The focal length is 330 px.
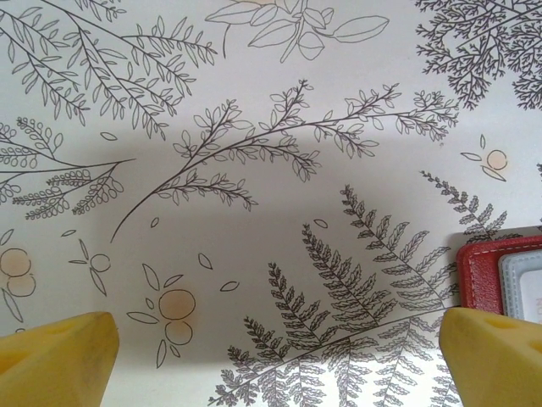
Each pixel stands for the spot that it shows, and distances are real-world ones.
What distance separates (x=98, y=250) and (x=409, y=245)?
11.0cm

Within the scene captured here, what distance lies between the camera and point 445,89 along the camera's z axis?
0.118 metres

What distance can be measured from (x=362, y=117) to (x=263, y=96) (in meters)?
0.036

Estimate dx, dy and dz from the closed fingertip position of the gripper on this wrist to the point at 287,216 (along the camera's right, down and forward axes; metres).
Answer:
(0.003, -0.030, 0.023)

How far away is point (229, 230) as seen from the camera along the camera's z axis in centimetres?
11.6

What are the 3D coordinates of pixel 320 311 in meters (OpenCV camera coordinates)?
(0.017, 0.038, 0.117)

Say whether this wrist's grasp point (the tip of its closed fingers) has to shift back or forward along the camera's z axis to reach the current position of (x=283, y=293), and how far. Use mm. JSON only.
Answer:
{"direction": "forward", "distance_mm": 23}

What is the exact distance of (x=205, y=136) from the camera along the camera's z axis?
11.5 centimetres

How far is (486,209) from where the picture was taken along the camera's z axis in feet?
0.389

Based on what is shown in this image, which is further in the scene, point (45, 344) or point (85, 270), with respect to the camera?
point (85, 270)

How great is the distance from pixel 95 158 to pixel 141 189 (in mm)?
19

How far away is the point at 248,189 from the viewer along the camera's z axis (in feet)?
0.380

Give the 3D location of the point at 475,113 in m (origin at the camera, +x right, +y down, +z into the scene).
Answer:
(0.073, -0.033, 0.118)

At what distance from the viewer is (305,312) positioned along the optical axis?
4.61 inches

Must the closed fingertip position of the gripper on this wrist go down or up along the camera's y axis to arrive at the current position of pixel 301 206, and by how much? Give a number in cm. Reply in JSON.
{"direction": "up", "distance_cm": 3.3}

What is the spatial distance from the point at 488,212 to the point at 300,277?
0.072m

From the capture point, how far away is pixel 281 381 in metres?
0.117

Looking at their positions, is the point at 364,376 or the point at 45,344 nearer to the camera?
the point at 45,344

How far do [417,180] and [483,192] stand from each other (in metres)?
0.025

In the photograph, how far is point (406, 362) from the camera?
0.118 m

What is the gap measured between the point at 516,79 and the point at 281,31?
8.7 centimetres

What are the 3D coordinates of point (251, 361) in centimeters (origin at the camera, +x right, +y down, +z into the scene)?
(-0.8, 5.6, 11.7)

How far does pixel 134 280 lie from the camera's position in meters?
0.115

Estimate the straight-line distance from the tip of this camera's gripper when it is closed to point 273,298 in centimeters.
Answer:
2.3

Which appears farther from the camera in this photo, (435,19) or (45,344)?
(435,19)
